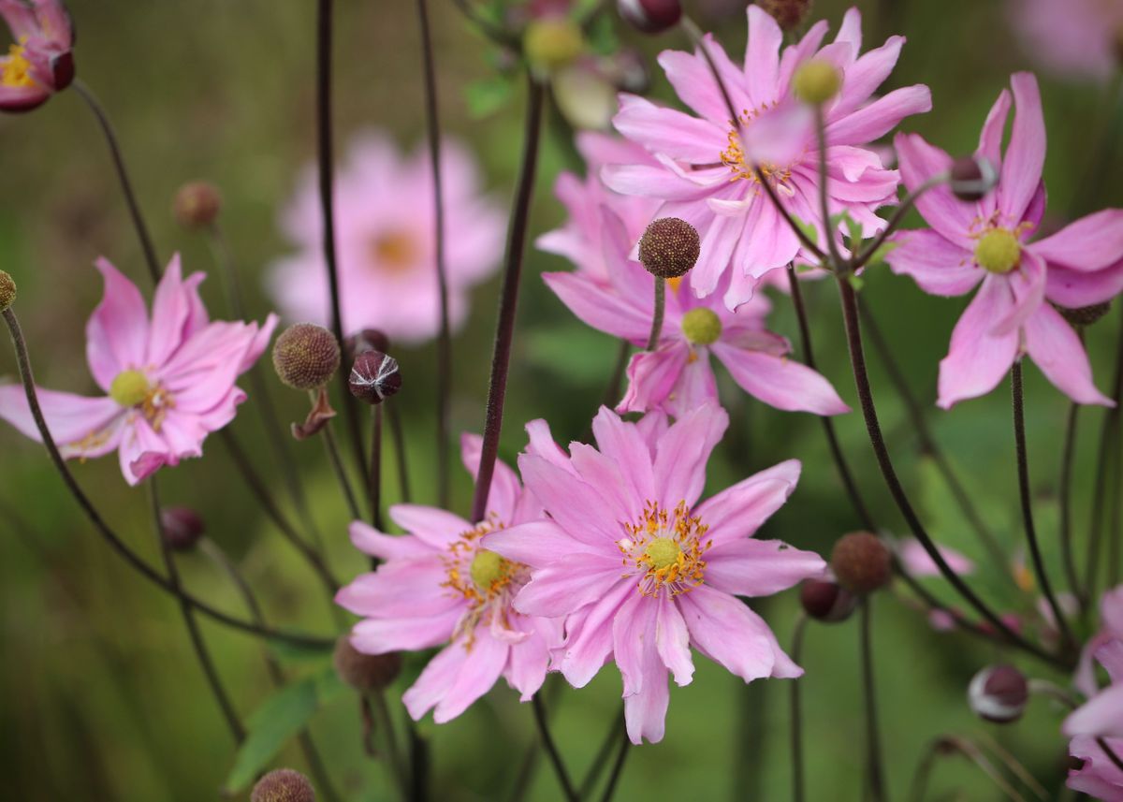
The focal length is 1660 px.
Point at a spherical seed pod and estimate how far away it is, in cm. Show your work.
Pixel: (365, 666)
Edges: (332, 657), (397, 675)
Apparent size = √((397 − 332)² + (675 − 657)²) = 67 px
Physical size ≈ 1.2 cm
Depth = focal length × physical size ÷ apparent size = 1660 × 1.2 ÷ 67 = 29.7 cm
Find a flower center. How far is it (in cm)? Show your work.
Pixel: (664, 550)
Edges: (658, 504), (670, 595)
Apparent size = √((670 − 658)² + (595 − 504)²) = 92 px
Physical size ≈ 1.6 cm
Depth = focal length × physical size ÷ apparent size = 1660 × 1.6 ÷ 92 = 28.9 cm
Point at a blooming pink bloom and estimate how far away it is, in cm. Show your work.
Pixel: (652, 556)
Edges: (541, 421), (747, 680)
Apparent size = √((747 − 541)² + (680 − 421)²) = 331 px
Physical size ≈ 5.7 cm
Depth = focal length × physical size ÷ apparent size = 1660 × 5.7 ÷ 331 = 28.6 cm
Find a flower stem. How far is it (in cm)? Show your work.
Pixel: (509, 301)
Edges: (478, 520), (535, 82)
Apparent size = √((535 − 478)² + (520 − 82)²) = 442 px
Physical size ≈ 7.8 cm
Depth = focal length × physical size ÷ apparent size = 1660 × 7.8 ÷ 442 = 29.3 cm
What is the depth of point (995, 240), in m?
0.286
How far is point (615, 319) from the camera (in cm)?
30.2
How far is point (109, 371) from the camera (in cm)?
33.1
